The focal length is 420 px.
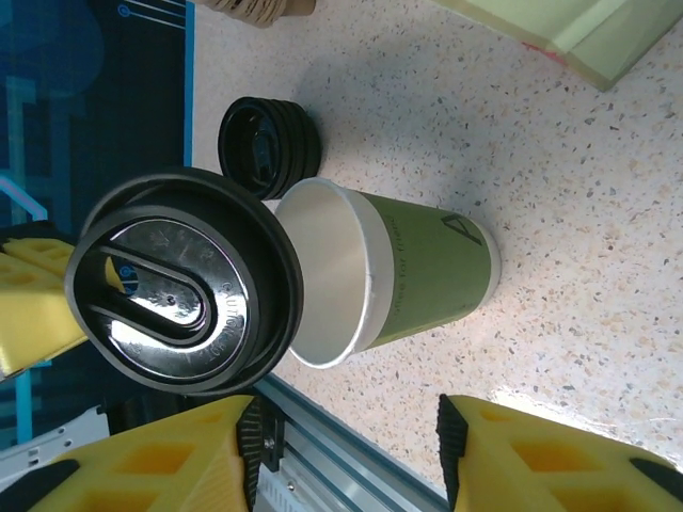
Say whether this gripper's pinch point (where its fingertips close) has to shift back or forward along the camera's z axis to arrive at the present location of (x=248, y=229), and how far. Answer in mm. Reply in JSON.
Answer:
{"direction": "forward", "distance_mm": 48}

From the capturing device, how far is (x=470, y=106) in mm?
250

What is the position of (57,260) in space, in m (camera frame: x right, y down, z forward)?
(-0.122, 0.000, 0.177)

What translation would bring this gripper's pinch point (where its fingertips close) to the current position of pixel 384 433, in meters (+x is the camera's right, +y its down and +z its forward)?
(0.030, 0.098, 0.225)

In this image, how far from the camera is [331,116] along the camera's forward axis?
1.202ft

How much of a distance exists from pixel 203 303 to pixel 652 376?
0.618ft

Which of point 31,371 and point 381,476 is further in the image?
point 31,371

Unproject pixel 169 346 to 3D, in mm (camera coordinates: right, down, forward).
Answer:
(-61, 30, 146)

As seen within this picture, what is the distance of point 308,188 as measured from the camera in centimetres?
19.7

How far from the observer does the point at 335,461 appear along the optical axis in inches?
14.69

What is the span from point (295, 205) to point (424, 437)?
0.185m

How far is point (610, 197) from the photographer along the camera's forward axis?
190 millimetres

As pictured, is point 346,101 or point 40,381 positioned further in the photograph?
point 40,381

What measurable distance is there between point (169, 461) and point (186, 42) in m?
0.816

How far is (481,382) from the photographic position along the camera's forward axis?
248 millimetres

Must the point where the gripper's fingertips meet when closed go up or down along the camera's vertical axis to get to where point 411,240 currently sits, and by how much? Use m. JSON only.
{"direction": "up", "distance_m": 0.043}

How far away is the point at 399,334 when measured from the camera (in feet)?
0.633

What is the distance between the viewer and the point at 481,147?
0.804 ft

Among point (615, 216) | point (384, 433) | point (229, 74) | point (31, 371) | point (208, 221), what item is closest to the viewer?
point (208, 221)

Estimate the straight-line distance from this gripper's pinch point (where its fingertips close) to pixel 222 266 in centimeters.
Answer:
6.8

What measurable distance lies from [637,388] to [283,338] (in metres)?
0.158

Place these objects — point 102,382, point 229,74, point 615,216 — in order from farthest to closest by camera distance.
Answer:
point 102,382, point 229,74, point 615,216

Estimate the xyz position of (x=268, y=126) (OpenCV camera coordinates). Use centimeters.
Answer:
(-6.5, -11.6, 36.1)

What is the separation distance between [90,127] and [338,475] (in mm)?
642

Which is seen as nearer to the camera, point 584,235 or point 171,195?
point 171,195

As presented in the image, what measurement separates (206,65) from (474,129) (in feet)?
1.697

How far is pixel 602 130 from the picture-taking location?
193 mm
